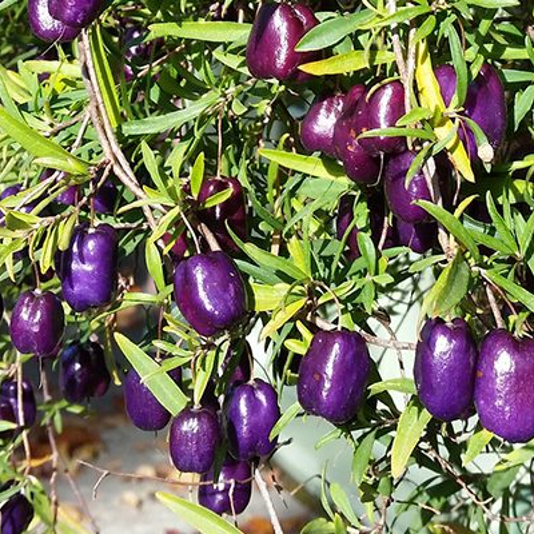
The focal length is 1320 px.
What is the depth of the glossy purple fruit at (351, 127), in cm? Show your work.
Edges: (352, 87), (371, 185)
Real span ≈ 2.0 cm
Span in the image = √((371 − 352)² + (185 − 87)²) = 100 px
Depth = focal length × real span ÷ span in the image = 1320 × 2.0 ÷ 100 = 26.4 cm
